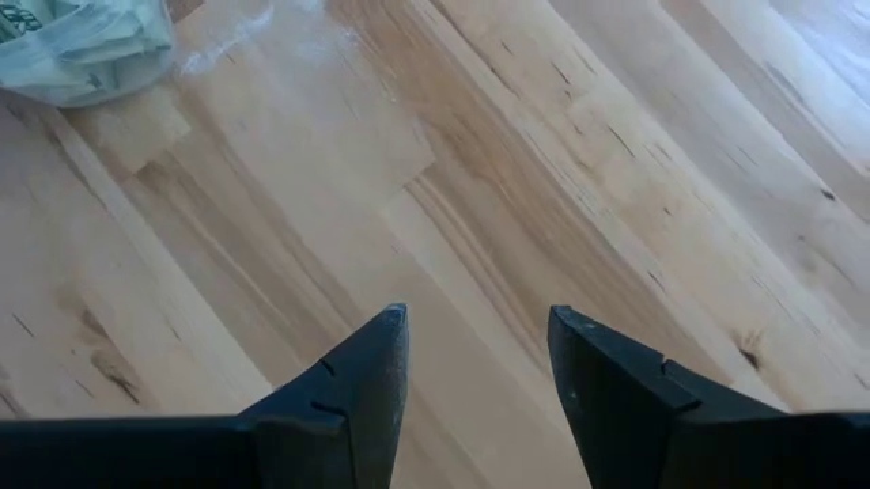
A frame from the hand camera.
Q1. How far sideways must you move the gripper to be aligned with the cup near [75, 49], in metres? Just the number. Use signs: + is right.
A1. -0.163

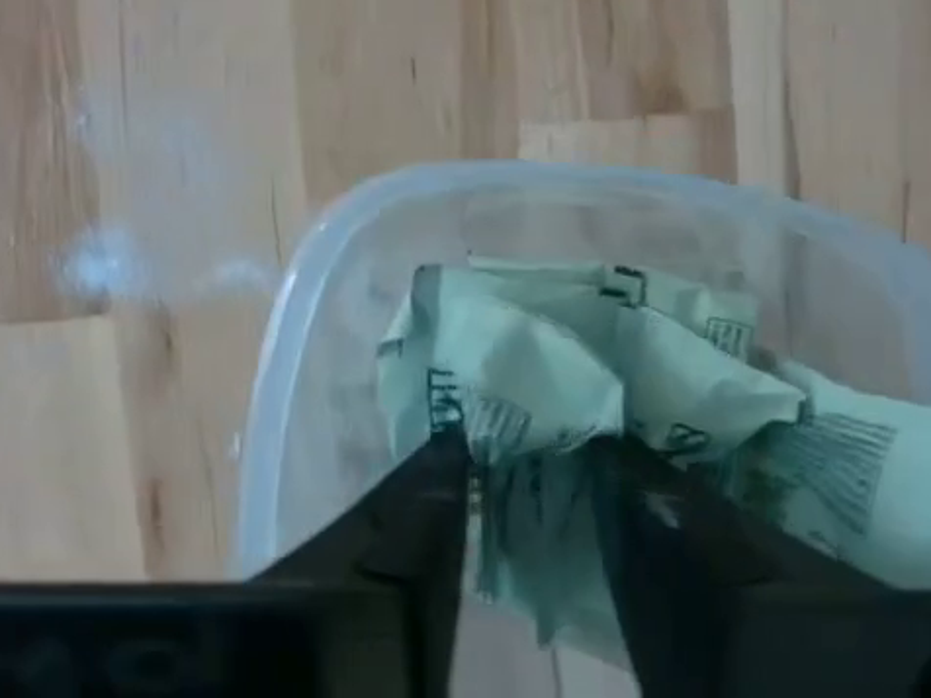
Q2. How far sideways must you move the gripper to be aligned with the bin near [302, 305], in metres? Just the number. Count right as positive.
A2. -0.048

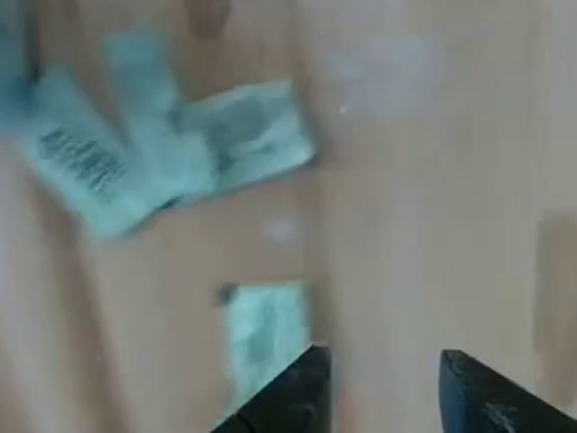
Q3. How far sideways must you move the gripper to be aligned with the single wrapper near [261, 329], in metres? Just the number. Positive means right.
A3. -0.045

